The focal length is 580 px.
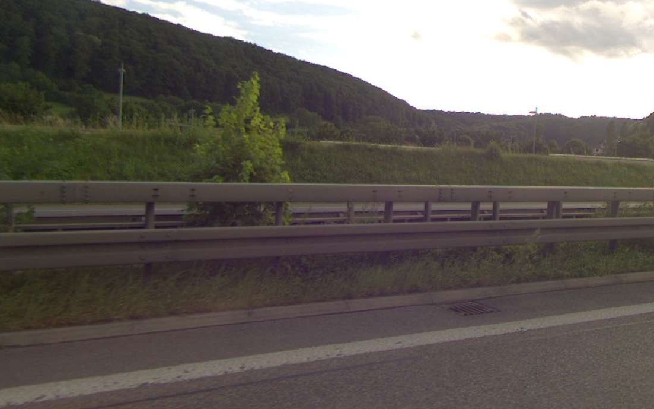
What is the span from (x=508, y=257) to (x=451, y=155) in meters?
26.1

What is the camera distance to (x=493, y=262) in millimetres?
7458

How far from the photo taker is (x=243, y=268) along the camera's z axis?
658 centimetres

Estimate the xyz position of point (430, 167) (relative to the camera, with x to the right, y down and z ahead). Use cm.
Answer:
(570, -191, 3158)

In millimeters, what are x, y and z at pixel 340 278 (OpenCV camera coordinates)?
(168, 785, 6635)

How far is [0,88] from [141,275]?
228ft

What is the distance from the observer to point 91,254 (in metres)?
5.65

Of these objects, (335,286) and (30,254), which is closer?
(30,254)

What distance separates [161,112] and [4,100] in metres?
46.1

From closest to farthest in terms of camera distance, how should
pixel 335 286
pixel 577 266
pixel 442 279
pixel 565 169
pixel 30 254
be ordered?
pixel 30 254, pixel 335 286, pixel 442 279, pixel 577 266, pixel 565 169

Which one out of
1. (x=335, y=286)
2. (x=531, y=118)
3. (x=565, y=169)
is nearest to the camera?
(x=335, y=286)

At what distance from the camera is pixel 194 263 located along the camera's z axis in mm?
6638

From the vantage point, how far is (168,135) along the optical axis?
91.8 feet

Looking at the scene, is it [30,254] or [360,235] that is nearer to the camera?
[30,254]

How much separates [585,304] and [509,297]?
0.85 metres

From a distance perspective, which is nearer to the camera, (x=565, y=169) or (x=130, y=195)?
(x=130, y=195)

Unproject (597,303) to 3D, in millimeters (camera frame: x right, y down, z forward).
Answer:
(3089, 1104, 6340)

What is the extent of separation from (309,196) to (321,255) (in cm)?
83

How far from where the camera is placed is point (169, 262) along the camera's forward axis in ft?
20.6

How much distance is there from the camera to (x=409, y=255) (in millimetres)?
7319

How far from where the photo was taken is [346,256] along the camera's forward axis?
720 centimetres

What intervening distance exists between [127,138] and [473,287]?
23432mm

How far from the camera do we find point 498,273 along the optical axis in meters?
7.15
